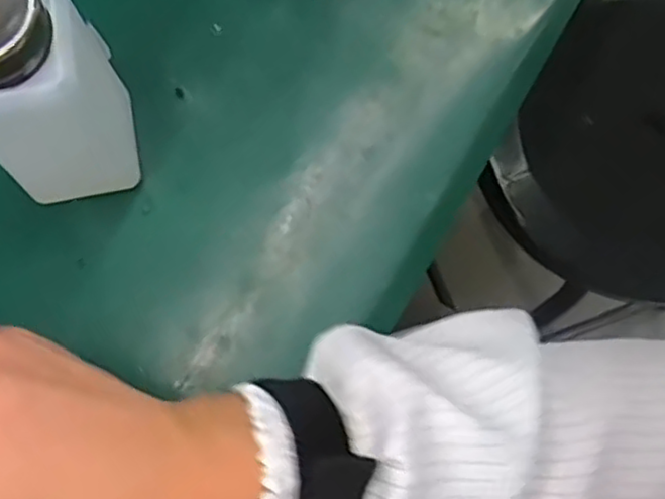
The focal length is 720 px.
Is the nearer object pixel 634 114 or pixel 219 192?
pixel 219 192

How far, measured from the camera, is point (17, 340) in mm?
225

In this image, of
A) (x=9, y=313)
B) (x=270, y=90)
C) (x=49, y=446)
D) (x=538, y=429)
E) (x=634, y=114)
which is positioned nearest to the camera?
(x=49, y=446)

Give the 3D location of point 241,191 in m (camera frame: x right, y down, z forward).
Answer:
(-0.045, -0.028, 0.347)

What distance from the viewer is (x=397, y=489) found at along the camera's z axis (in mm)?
231

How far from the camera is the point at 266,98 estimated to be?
0.36m

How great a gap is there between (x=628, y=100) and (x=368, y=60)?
371 millimetres

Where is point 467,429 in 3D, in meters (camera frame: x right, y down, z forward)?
(0.043, 0.058, 0.240)

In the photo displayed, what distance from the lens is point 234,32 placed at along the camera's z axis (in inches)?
14.14

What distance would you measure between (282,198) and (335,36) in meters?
0.09

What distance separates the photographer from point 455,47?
36.7 centimetres

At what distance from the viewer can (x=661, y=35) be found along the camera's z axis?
2.108 ft

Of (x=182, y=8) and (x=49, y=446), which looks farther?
(x=182, y=8)

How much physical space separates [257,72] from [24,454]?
222 mm

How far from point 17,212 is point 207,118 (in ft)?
0.34

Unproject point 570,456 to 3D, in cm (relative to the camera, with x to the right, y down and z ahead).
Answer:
(7.9, 6.9, 25.1)

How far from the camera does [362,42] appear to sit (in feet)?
1.20

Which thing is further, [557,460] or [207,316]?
[207,316]

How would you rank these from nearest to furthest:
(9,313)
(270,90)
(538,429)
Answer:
(538,429) < (9,313) < (270,90)

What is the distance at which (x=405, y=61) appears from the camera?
0.36 metres

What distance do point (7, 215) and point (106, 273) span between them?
0.06 meters

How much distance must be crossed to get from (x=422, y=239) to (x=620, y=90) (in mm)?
392

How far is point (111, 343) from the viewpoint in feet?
1.06
